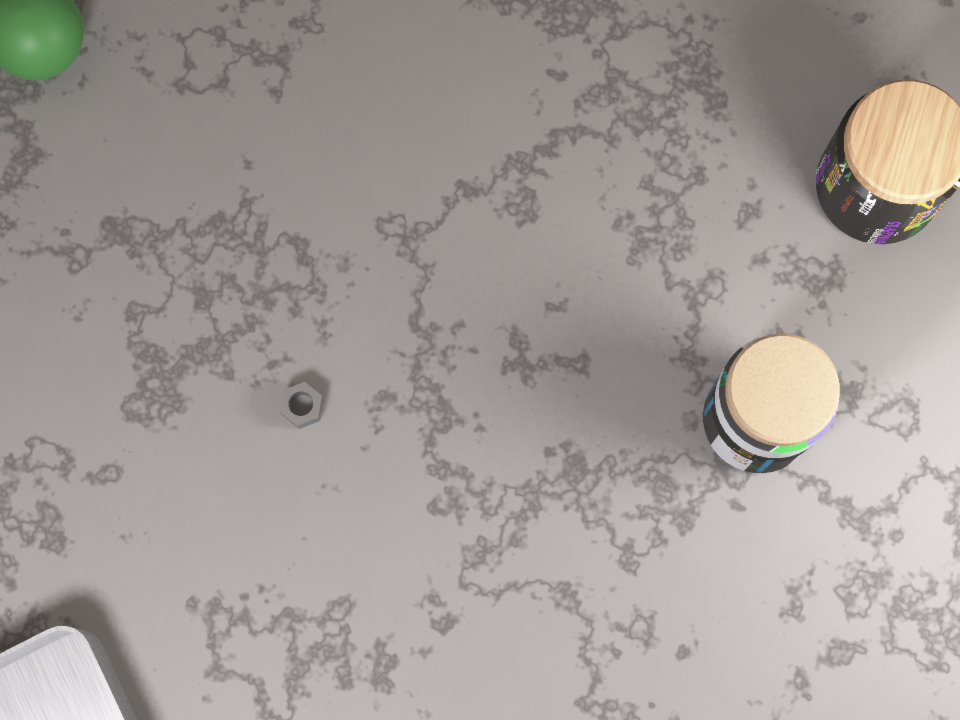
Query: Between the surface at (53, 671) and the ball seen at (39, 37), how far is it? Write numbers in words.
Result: Forty-one centimetres.
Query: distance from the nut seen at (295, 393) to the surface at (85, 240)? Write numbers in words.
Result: Eighteen centimetres.
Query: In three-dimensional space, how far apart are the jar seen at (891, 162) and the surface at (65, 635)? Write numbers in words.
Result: Sixty centimetres.
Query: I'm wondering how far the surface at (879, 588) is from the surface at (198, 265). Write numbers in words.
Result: Fifty centimetres.
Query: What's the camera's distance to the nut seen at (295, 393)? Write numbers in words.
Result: One hundred nineteen centimetres.
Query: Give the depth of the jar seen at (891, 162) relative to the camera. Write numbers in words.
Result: One hundred thirteen centimetres.
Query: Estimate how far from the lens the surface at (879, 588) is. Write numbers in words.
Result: One hundred eighteen centimetres.
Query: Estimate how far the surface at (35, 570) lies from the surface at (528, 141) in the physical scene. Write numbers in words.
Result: Forty-three centimetres.
